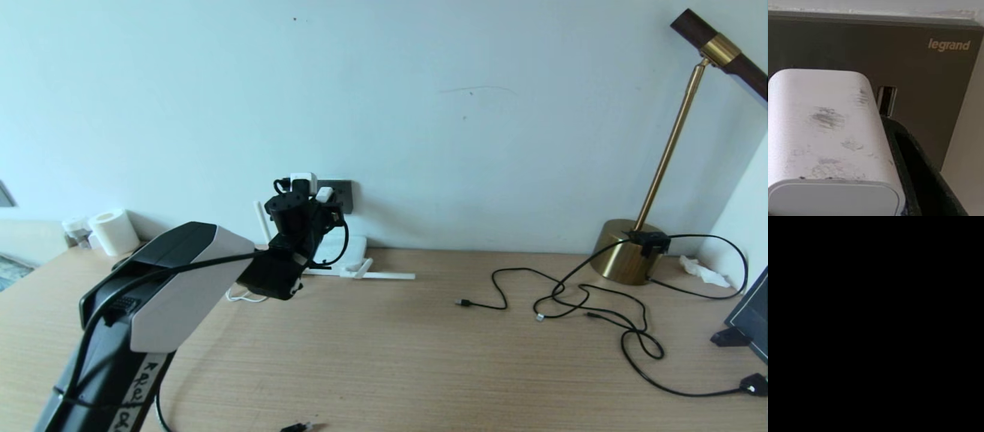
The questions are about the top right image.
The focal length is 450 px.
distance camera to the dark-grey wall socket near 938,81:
0.149m
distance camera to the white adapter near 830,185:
0.091m
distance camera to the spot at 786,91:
0.116m
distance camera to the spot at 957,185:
0.183m
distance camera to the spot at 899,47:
0.141m
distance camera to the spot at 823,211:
0.094m
